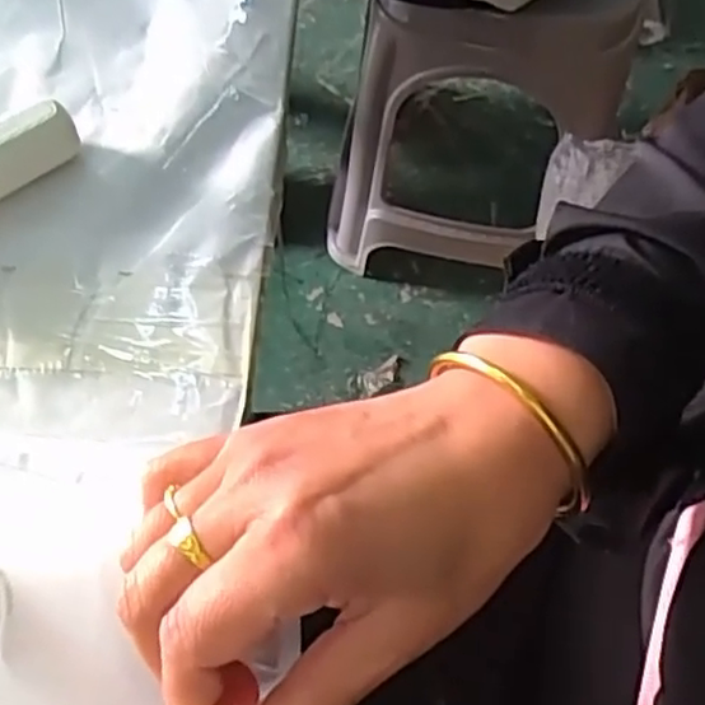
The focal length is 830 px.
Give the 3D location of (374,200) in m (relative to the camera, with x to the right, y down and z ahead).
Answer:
(0.028, -0.198, 1.087)

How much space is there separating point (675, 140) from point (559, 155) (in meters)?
0.626

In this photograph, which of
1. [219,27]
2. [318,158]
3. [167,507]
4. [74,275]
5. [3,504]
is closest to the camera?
[167,507]

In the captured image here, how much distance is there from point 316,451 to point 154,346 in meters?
0.134

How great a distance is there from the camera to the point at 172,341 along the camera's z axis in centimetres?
34.7

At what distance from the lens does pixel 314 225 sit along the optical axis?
123.4 cm

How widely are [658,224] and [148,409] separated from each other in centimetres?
20.1

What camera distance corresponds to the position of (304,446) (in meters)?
0.240

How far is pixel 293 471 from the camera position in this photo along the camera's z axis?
22.7 centimetres

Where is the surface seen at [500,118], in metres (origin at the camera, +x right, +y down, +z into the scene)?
(0.239, -0.379, 1.365)

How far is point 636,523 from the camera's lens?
29.7 cm

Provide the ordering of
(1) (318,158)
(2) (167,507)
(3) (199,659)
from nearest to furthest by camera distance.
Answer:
(3) (199,659) → (2) (167,507) → (1) (318,158)

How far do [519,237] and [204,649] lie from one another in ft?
3.044

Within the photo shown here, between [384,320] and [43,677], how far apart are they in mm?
945

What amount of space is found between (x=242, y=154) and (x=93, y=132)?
7.4 cm

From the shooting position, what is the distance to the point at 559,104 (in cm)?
89.3

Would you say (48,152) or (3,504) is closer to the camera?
(3,504)

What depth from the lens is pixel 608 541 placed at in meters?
0.299

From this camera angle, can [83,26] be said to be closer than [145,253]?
No

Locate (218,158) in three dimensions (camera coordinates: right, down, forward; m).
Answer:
(-0.064, -0.092, 0.390)

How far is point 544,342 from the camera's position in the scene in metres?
0.259

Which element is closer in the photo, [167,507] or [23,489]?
[167,507]

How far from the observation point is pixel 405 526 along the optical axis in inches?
8.81
